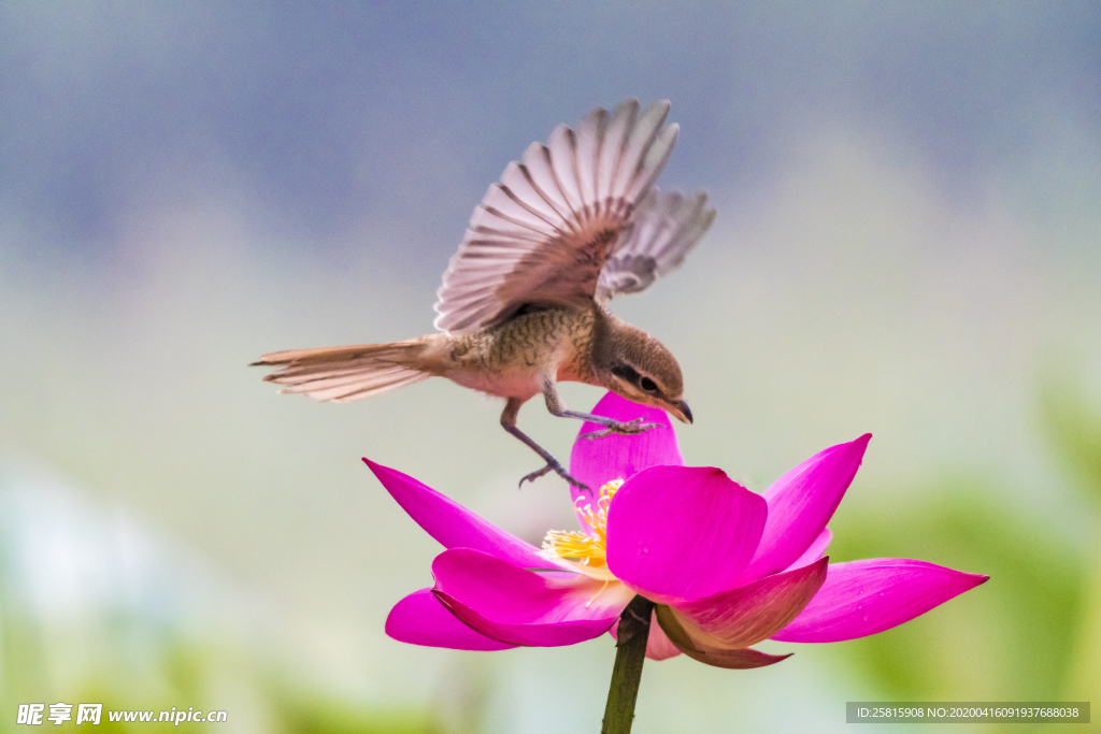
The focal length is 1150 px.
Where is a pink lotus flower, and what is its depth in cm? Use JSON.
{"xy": [663, 560], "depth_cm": 38.5}
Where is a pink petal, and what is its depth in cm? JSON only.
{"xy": [873, 598], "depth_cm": 40.6}
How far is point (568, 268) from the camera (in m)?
0.578
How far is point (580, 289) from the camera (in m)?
0.597
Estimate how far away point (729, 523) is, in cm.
38.0
